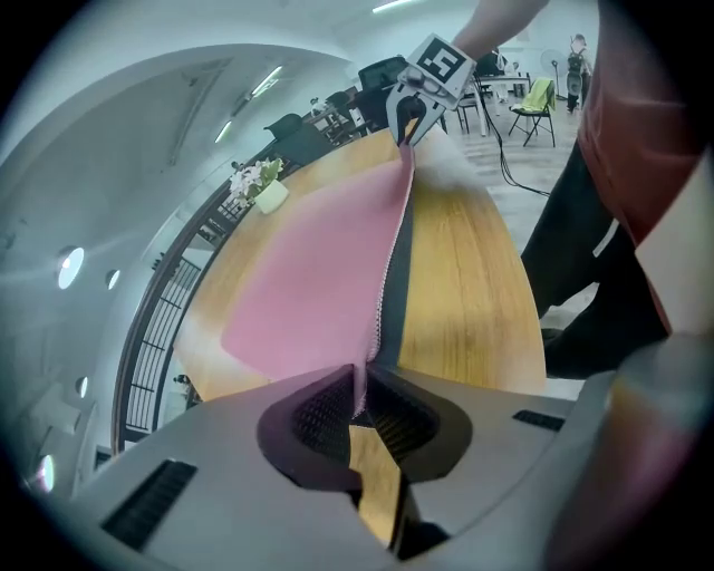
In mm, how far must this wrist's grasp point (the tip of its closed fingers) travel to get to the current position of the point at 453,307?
84

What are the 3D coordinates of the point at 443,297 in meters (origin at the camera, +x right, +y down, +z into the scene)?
(0.077, 0.013, 0.139)

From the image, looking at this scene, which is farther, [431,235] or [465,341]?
[431,235]

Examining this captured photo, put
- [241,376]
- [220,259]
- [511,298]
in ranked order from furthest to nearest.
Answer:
1. [220,259]
2. [241,376]
3. [511,298]

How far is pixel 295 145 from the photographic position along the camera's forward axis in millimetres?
999

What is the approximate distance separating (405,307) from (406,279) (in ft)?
0.10

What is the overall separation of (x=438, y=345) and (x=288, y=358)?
6.05 inches

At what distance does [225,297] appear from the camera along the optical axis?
1.194 feet

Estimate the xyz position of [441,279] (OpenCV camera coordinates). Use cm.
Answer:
(7.9, -0.3, 14.8)

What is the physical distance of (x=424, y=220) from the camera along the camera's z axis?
7.64 inches

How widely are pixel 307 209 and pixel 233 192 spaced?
34.0cm

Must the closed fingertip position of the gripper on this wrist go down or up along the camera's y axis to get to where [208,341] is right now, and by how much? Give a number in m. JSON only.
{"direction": "down", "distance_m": 0.084}

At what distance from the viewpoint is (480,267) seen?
0.14 metres

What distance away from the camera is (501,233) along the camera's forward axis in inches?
5.46

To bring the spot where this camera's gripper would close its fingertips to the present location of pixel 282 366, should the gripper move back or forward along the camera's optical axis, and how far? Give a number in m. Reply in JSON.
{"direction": "forward", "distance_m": 0.060}

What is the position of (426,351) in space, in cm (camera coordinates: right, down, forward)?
(5.6, 5.5, 12.3)

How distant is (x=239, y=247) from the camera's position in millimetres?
526

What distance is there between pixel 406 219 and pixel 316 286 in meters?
0.14

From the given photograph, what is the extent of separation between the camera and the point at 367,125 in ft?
3.61

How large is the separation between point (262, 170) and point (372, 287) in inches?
23.14

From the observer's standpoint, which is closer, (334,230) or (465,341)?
(465,341)

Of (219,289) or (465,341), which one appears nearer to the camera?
(465,341)

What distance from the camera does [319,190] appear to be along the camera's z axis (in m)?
0.42

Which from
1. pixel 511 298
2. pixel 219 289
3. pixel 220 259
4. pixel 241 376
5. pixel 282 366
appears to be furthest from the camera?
pixel 220 259

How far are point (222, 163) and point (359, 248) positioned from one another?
7.07 m

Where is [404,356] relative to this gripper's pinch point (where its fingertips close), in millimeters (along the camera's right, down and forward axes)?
(32, 8, 22)

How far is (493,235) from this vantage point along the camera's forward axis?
142 millimetres
